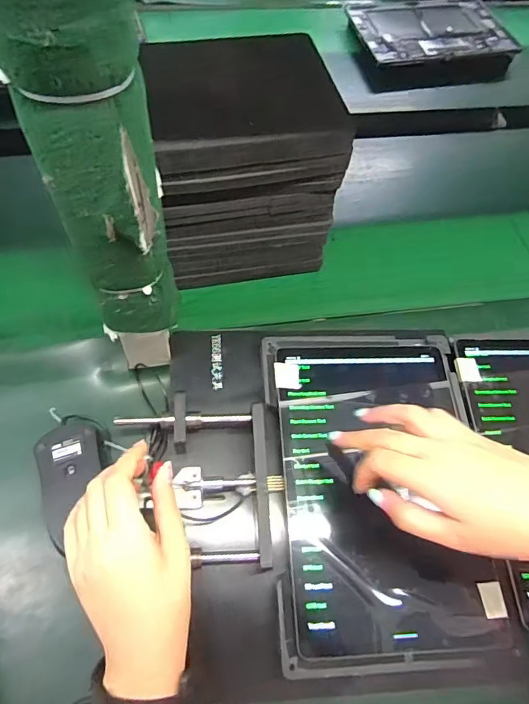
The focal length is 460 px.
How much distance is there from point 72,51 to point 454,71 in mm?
771

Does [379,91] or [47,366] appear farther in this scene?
[379,91]

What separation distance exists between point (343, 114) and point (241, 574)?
404mm

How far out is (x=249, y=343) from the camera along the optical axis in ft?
1.526

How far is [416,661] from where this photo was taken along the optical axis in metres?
0.354

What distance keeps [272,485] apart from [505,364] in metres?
0.264

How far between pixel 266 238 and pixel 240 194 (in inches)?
2.67

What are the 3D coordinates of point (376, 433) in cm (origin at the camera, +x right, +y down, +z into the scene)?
(8.0, 5.8, 33.6)

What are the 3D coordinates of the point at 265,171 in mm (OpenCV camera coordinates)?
(0, -161, 406)

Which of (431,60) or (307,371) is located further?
(431,60)

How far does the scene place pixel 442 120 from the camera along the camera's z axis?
0.724 m

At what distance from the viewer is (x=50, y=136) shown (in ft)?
0.682

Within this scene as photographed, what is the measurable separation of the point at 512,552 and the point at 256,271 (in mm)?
350

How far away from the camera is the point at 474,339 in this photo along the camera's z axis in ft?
1.592

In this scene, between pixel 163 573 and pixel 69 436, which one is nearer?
pixel 163 573

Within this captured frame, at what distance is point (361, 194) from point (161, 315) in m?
0.389

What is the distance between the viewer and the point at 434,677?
0.360m

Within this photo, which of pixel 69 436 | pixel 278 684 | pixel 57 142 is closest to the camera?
pixel 57 142

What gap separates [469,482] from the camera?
0.294 metres

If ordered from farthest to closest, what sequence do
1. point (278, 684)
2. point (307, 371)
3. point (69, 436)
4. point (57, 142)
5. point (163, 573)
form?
1. point (307, 371)
2. point (69, 436)
3. point (278, 684)
4. point (163, 573)
5. point (57, 142)

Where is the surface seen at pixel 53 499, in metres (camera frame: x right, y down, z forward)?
(-0.176, 0.123, 0.377)

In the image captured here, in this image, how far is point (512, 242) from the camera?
1.975 feet

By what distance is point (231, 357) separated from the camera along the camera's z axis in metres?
0.458
